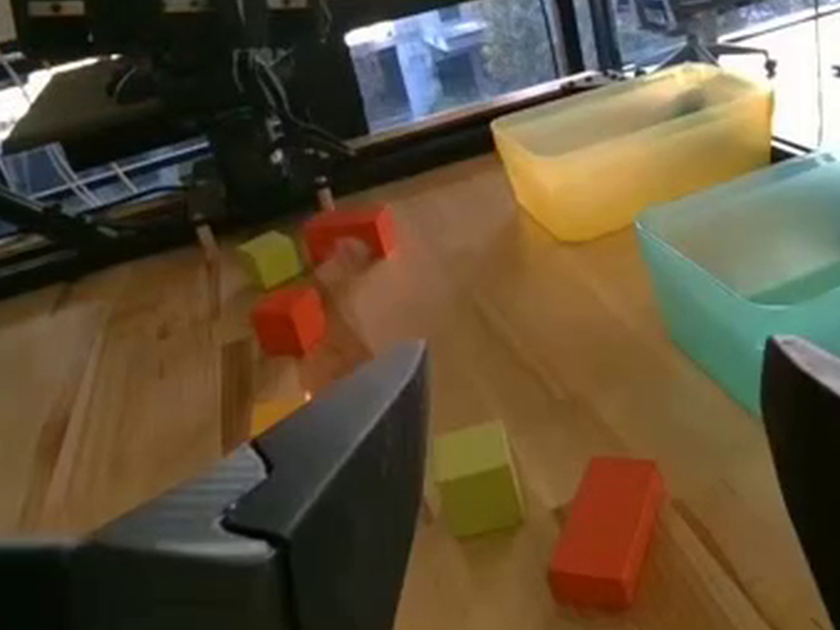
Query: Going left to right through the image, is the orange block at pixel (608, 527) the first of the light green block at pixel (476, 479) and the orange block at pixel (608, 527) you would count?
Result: no
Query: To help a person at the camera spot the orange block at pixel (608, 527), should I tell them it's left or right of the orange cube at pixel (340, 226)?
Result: right
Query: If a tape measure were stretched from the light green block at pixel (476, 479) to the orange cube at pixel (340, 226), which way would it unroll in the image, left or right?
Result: left
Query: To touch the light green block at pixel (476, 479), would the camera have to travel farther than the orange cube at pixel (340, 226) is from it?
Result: no
